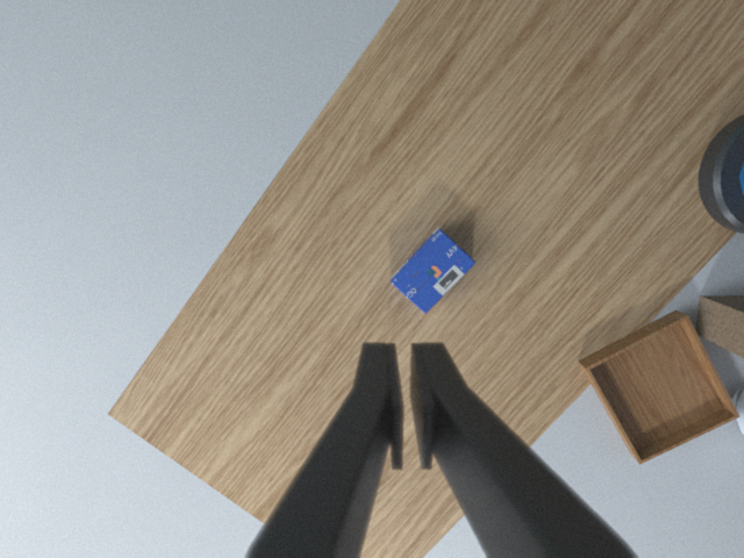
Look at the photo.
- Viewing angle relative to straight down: 12°
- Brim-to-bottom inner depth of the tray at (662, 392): 1.3 cm
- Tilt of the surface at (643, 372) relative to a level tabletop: 0°
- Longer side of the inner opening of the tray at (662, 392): 8.9 cm
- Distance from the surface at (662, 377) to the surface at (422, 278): 20.8 cm
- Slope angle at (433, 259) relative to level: 0°
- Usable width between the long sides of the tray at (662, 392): 7.8 cm
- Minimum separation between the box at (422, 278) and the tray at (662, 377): 12.0 cm
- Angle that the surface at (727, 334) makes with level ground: 90°
